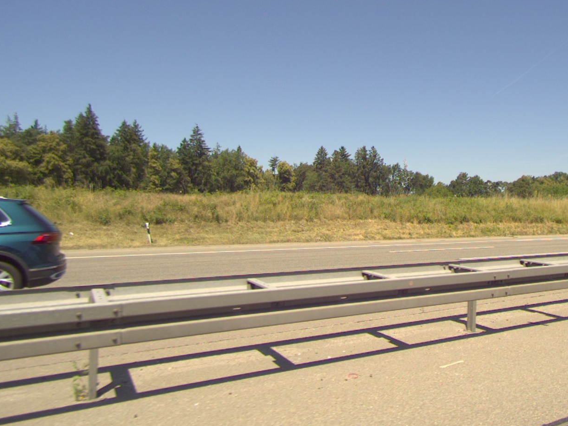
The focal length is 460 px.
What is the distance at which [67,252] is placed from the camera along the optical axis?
753 cm

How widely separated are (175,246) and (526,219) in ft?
113

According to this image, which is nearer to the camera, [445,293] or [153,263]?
[445,293]

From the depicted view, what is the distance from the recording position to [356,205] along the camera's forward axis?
29.6 metres

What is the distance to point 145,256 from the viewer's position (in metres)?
8.07

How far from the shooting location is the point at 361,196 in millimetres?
31114

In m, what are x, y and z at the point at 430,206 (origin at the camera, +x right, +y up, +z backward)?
(10.63, 0.43, -31.92)

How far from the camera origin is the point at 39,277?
737 cm

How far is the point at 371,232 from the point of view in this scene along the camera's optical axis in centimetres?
2689

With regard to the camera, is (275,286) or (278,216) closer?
(275,286)

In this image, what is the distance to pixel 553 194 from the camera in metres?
40.1

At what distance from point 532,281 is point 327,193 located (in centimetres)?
2534

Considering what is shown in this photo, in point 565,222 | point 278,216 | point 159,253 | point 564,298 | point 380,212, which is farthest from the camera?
point 565,222

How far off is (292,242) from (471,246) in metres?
8.24

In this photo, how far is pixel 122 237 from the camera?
7840 millimetres

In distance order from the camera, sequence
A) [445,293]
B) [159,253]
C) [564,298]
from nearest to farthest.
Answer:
[445,293] < [564,298] < [159,253]

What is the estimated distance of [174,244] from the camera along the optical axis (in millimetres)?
8139

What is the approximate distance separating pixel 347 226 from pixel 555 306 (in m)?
21.0

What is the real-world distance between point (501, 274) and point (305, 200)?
23.3 metres

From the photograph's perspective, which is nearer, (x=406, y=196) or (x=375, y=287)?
(x=375, y=287)

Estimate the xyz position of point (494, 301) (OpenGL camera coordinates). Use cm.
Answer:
(316, -128, -655)

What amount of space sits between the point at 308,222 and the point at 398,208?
7.40 metres

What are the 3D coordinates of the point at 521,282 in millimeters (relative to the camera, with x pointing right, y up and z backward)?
(2789, -785, -5069)
